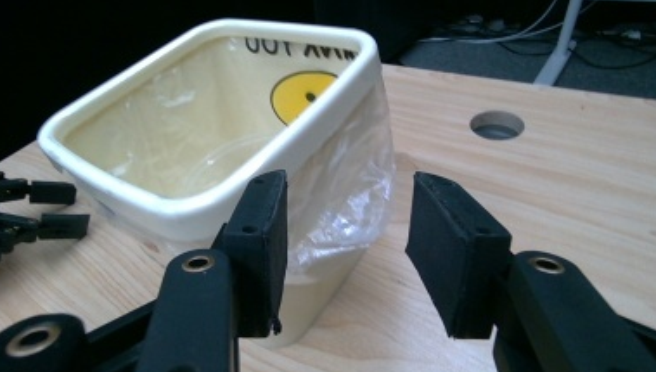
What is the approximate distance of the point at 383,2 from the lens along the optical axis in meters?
1.454

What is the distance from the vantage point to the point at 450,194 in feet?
0.296

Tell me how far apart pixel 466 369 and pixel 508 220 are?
12.2 cm

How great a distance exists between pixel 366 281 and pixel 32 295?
0.942ft

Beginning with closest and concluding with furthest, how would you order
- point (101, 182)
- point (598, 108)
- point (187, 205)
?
point (187, 205) → point (101, 182) → point (598, 108)

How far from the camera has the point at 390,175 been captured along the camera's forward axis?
0.759 feet

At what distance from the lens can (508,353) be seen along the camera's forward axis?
0.071 m

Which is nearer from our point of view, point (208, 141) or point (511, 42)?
point (208, 141)

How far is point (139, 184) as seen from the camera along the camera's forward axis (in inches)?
10.45

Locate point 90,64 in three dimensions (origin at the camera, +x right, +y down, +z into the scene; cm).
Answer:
(-62.4, -31.9, 97.2)

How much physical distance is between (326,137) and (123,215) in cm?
10.1

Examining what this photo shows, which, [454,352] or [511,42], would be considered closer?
[454,352]

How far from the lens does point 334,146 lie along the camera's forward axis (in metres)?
0.193

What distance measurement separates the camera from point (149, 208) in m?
0.149

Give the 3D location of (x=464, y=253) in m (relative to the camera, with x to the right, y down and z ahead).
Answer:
(0.027, 0.013, 0.074)

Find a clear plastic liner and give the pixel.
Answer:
(345, 210)

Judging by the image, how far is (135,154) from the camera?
263mm
